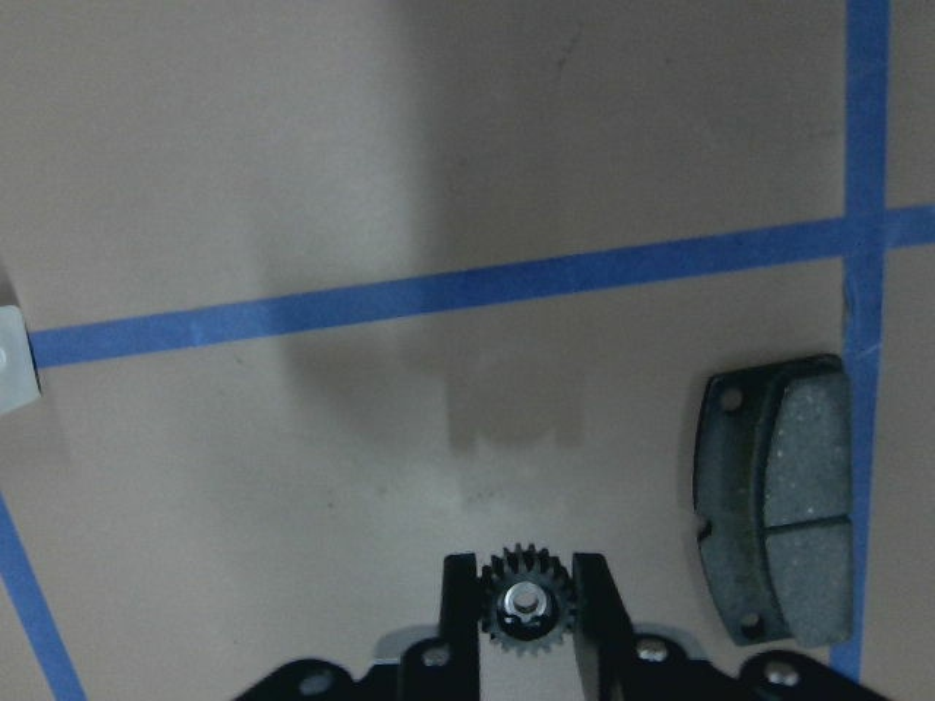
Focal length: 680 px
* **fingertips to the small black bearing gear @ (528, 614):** 0.007 metres.
